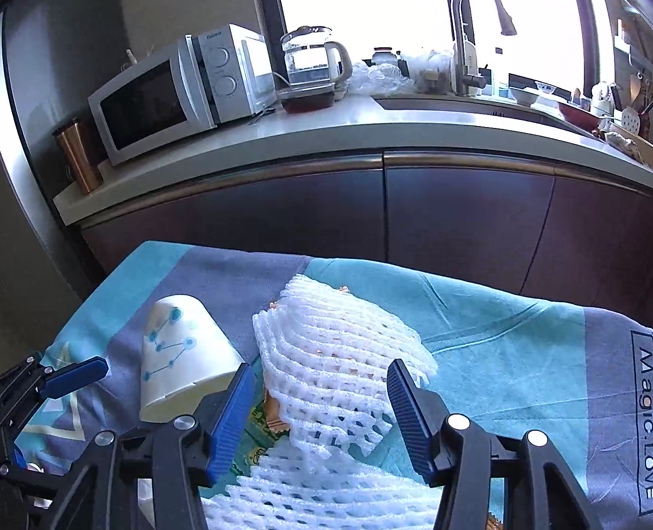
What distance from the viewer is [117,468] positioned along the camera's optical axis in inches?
1.80

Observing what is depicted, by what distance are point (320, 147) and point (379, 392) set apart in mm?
377

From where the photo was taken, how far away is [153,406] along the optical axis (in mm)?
140

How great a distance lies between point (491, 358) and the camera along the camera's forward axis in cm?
16.7

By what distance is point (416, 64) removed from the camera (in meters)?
0.670

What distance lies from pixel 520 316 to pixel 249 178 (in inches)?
16.77

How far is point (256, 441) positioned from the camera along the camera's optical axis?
0.136 meters

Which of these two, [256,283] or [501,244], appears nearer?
[256,283]

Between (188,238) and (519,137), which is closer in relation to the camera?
(519,137)

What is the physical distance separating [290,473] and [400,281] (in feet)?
0.547

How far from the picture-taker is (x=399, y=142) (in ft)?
1.313

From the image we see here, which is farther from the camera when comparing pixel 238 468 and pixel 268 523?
pixel 238 468

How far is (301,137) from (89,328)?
0.393 metres

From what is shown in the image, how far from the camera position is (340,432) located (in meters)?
0.115

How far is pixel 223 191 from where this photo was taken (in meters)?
0.464

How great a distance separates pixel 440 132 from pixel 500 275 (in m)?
0.338

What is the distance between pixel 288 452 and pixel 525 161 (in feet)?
1.746

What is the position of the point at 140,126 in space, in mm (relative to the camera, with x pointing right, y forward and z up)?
(-463, 552, 371)

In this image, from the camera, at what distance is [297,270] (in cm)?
26.0

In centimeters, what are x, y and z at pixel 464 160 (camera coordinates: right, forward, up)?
(22.2, 40.3, 17.5)

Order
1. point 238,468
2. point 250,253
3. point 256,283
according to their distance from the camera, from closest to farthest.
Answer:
point 238,468 → point 256,283 → point 250,253

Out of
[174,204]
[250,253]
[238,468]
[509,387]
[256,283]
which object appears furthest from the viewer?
[174,204]

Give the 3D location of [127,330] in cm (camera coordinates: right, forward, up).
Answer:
(-20.4, 23.6, -6.2)
